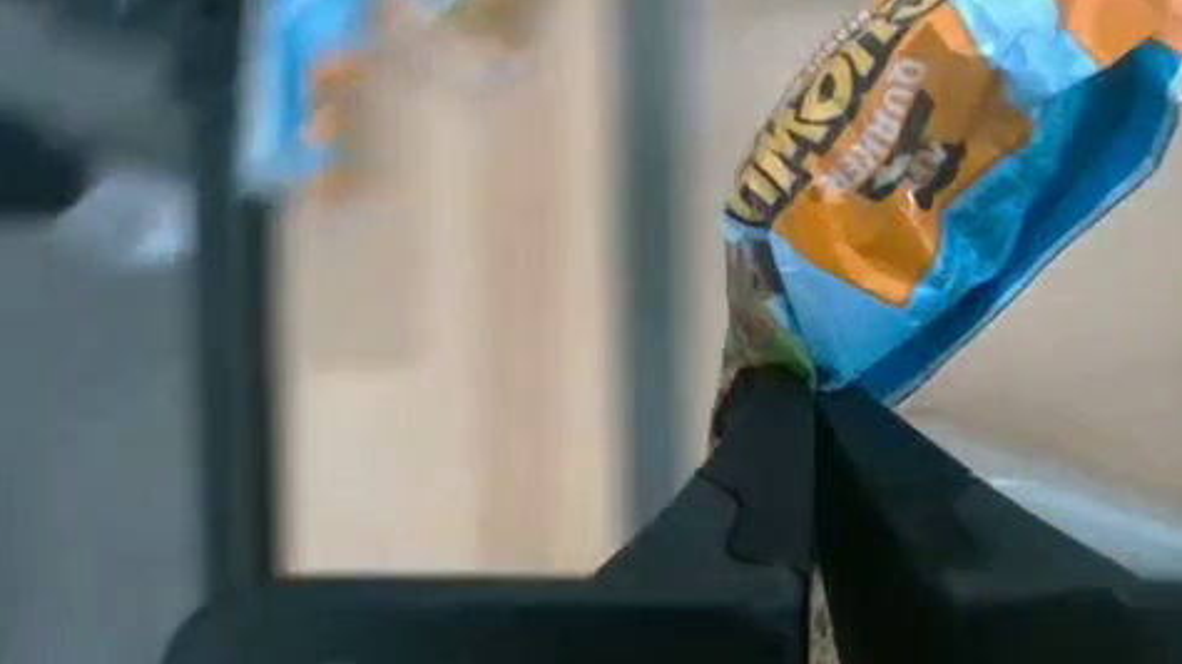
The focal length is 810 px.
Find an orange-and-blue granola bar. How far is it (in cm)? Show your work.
Location: (964, 155)
Opposite edges: (836, 31), (1078, 234)
Size in the image = √((1078 − 836)² + (234 − 31)²) = 316 px
Real size ≈ 3.7 cm
Distance = focal length × real size / size in the image = 810 × 3.7 / 316 = 9.5 cm
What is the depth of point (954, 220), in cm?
9.4
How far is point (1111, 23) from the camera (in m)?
0.089
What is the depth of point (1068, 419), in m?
0.298
